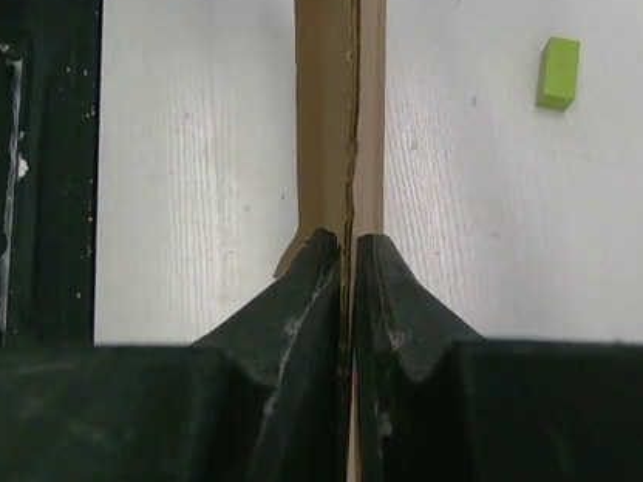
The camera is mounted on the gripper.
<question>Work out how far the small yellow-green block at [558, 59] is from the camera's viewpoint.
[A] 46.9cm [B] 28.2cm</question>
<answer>A</answer>
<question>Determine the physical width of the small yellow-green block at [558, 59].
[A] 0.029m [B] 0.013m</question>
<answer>A</answer>
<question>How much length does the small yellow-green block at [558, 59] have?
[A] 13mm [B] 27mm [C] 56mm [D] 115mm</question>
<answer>C</answer>
